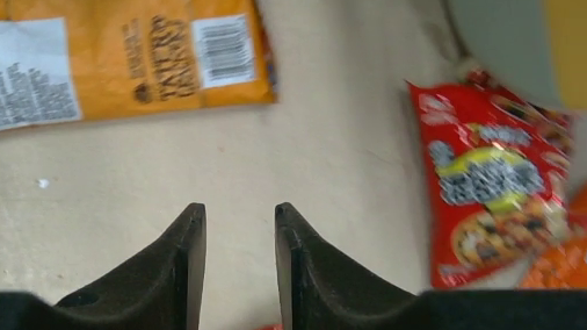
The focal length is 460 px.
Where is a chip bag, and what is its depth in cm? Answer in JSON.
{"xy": [497, 162], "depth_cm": 26.7}
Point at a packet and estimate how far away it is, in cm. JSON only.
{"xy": [574, 264], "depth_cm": 30.7}
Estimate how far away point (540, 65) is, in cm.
22.8
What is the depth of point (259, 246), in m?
0.295
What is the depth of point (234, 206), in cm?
29.3
